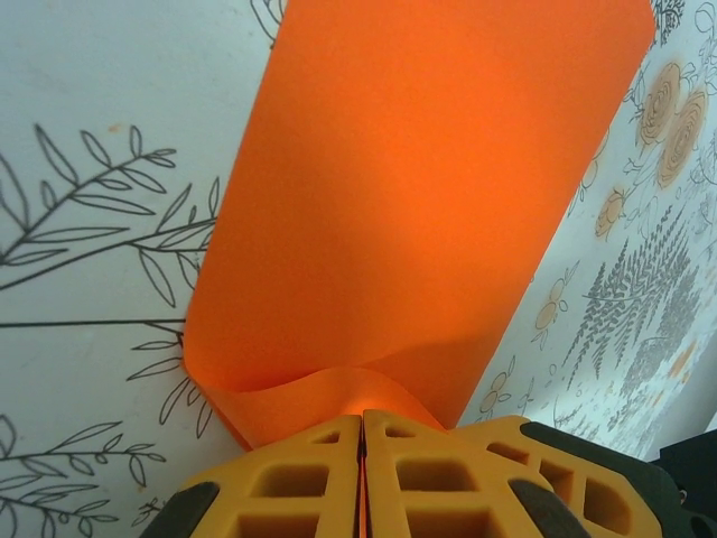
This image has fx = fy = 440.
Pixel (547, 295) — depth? Roughly 15.2 centimetres
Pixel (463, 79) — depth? Roughly 8.5 centimetres
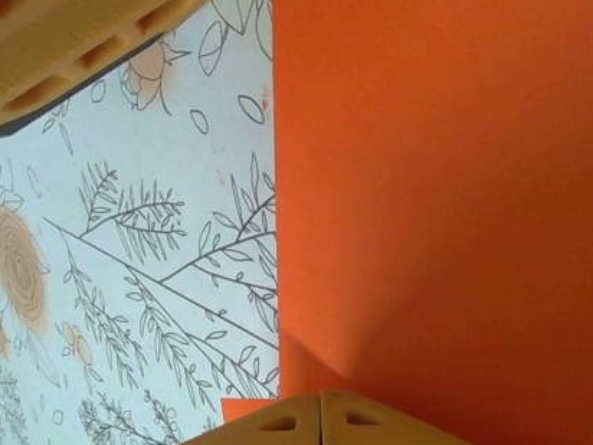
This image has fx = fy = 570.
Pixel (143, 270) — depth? Roughly 14.2 centimetres
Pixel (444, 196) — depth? Roughly 7.7 centimetres
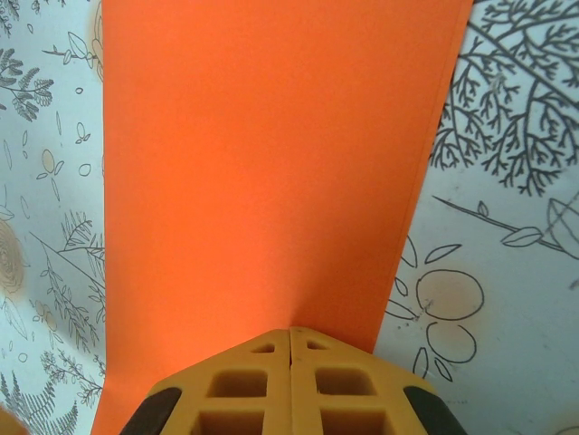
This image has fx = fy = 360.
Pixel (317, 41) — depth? Roughly 7.4 centimetres
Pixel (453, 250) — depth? Roughly 7.0 centimetres
